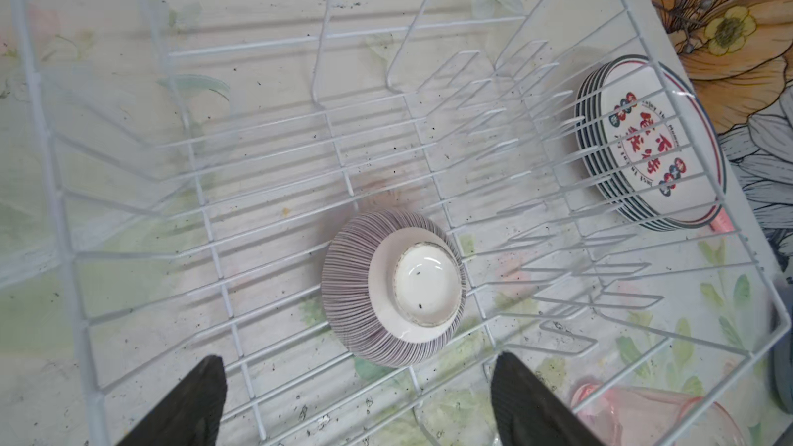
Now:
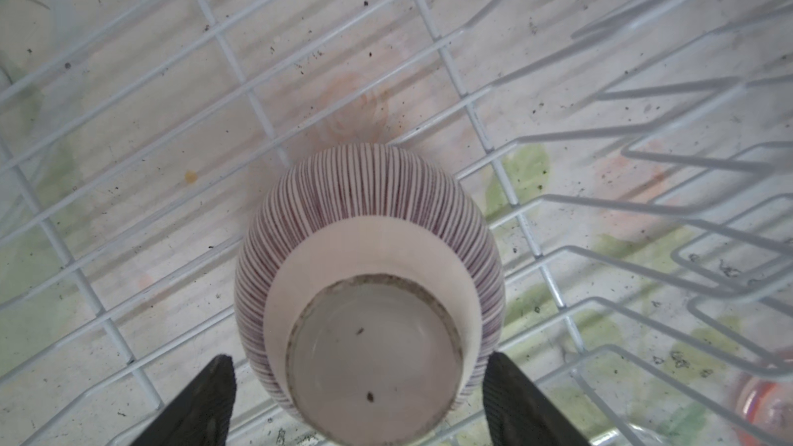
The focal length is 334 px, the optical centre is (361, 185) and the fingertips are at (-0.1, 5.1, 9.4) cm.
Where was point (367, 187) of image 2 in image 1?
[415, 219]
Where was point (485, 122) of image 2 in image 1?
[450, 215]
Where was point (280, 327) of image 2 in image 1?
[391, 259]
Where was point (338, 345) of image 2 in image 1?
[409, 278]
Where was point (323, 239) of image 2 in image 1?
[404, 231]
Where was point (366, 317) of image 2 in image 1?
[422, 266]
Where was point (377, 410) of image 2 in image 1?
[423, 312]
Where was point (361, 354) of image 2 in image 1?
[420, 282]
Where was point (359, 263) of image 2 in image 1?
[425, 238]
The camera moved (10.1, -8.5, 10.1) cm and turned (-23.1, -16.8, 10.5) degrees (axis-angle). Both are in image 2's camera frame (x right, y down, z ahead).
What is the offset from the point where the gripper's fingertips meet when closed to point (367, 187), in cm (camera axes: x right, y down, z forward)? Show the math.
In image 1: (415, 219)
Lens distortion: small
Without the rotation = (415, 219) rotated by (23.1, 16.8, -10.5) degrees = (523, 55)
Disparity in x = 523 − 367 = 156 px
Pixels from centre = 523 − 361 = 162 px
Depth = (focal length × move right − pixels from centre × move ahead) ÷ disparity = (334 × 10.1 − 162 × 10.1) ÷ 156 = (3373.4 − 1636.2) ÷ 156 = 1737.2 ÷ 156 = 11.1 cm
Right of the camera = (x − centre x) × depth ÷ focal length = (367 − 361) × 11.1 ÷ 334 = 0.2 cm
Down from the camera = (y − centre y) × depth ÷ focal length = (187 − 185) × 11.1 ÷ 334 = 0.1 cm
From the fingertips = (right, down, depth) − fingertips = (0.2, 0.1, 11.1) − (-0.1, 5.1, 9.4) = (0.3, -5.0, 1.7) cm
If I closed now, would that point be between the fingertips? no
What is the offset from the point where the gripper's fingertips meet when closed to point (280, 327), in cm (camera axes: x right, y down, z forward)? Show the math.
In image 1: (391, 259)
Lens distortion: small
Without the rotation = (391, 259) rotated by (23.1, 16.8, -10.5) degrees = (497, 106)
Disparity in y = 106 − 327 = -221 px
Pixels from centre = 106 − 185 = -79 px
Depth = (focal length × move down − pixels from centre × move ahead) ÷ disparity = (334 × (-8.5) − (-79) × 10.1) ÷ (-221) = (-2839 − (-797.9)) ÷ (-221) = -2041.1 ÷ (-221) = 9.2 cm
Right of the camera ≈ -2.2 cm
Down from the camera ≈ 3.7 cm
From the fingertips = (right, down, depth) − fingertips = (-2.2, 3.7, 9.2) − (-0.1, 5.1, 9.4) = (-2.1, -1.4, -0.2) cm
If I closed now, would that point be between the fingertips? maybe
